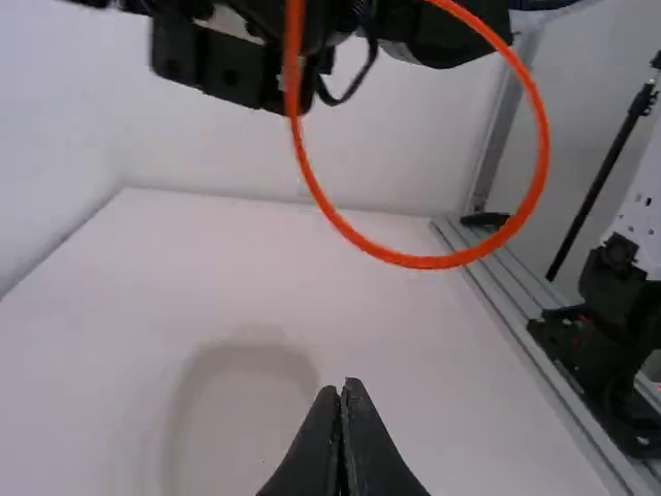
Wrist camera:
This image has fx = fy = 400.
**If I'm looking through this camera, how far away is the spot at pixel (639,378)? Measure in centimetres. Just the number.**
47.7

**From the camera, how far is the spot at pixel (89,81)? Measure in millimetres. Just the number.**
700

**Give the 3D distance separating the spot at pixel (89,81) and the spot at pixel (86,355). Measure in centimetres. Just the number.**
51.7

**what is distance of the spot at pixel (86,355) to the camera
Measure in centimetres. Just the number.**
43.5

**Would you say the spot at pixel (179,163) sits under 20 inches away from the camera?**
nope

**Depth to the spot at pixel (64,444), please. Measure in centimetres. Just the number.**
34.4

